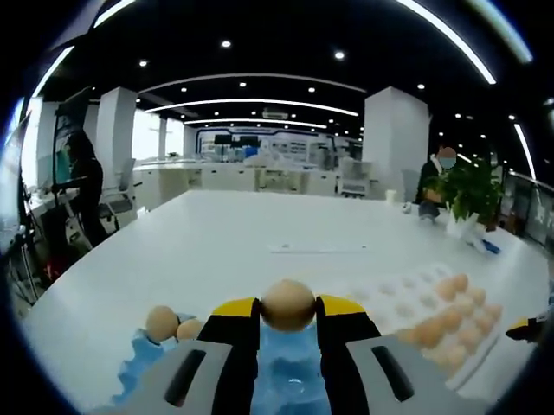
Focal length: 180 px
1. The spot at (292,199) or the spot at (331,285), farther from camera? Return JSON.
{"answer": "spot at (292,199)"}
2. Estimate the distance from the camera to the spot at (350,192). I need it in meters. Return JSON.
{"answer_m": 2.69}
3. How far is the spot at (206,236) from where the picture was taken, in meters? Return JSON.
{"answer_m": 0.44}
4. Distance of the spot at (176,176) from the lens, in meters? Return JSON.
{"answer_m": 2.94}
5. Nearer to camera: the spot at (179,133), or the spot at (321,150)? Return JSON.
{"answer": "spot at (321,150)"}
6. What is the distance between the spot at (350,192) and the spot at (321,150), measured point to point, in meters? Return JSON.
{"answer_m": 1.16}
7. Can you measure the spot at (331,285) to the spot at (292,199), in meters? Return JSON.
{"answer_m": 0.63}
8. Measure how far the spot at (179,133) and the spot at (176,176) are from each other. I need it in meters. Return JSON.
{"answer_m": 3.45}
